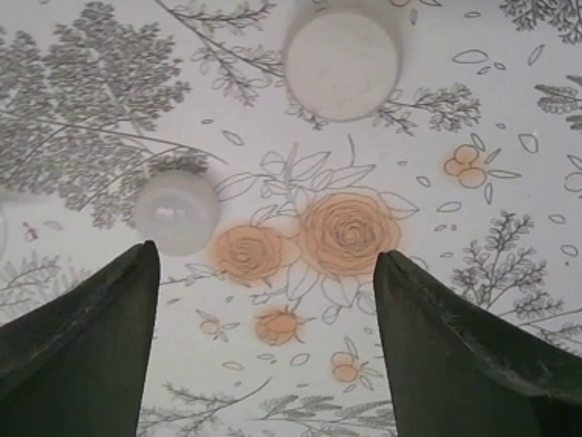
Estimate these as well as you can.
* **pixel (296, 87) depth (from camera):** 199 mm
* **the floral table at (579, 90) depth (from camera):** 206 mm
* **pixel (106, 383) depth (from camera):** 103 mm
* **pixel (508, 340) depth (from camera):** 90 mm
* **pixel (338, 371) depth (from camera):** 278 mm
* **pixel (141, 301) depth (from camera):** 129 mm
